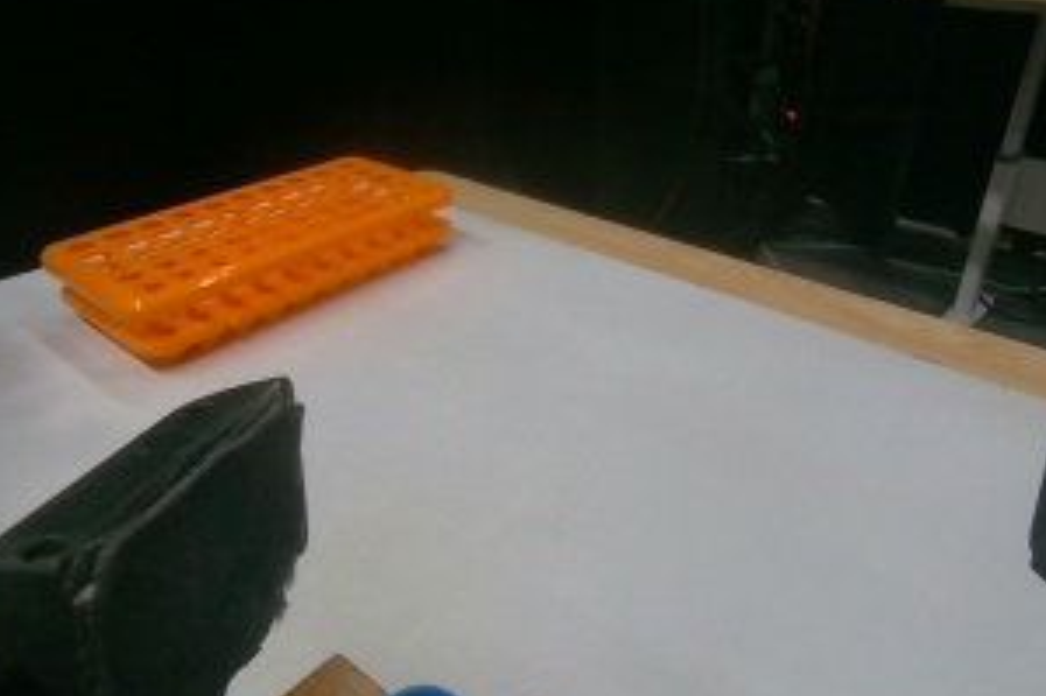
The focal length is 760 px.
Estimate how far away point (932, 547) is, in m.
0.326
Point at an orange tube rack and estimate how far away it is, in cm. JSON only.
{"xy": [187, 274], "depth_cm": 44.5}
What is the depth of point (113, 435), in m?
0.388
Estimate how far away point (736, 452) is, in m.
0.379
